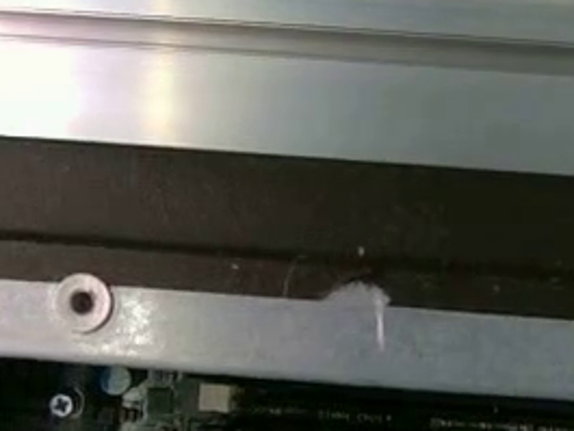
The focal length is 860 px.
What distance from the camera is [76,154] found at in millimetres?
73

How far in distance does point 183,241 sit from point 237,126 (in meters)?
0.181

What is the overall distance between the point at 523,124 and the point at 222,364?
190 mm

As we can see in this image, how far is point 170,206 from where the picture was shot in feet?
0.236

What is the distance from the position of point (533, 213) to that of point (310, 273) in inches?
0.75

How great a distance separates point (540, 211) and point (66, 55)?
0.688ft

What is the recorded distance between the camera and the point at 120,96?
25.4 cm

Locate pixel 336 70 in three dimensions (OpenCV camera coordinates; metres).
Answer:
(0.015, -0.042, 0.248)

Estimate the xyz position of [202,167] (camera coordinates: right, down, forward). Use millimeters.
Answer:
(-7, -4, 72)

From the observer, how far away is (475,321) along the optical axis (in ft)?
0.230

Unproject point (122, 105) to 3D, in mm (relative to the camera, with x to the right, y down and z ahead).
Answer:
(-48, -32, 254)

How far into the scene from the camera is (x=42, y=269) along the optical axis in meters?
0.073

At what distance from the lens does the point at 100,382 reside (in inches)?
8.67

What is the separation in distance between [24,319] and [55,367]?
0.519ft

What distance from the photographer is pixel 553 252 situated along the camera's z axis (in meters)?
0.069

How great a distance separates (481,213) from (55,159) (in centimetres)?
3.6

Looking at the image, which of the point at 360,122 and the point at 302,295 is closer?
the point at 302,295

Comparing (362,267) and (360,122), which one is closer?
(362,267)

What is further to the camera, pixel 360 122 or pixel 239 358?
pixel 360 122

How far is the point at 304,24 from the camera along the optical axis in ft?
0.816

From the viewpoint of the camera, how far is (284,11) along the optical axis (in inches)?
9.82
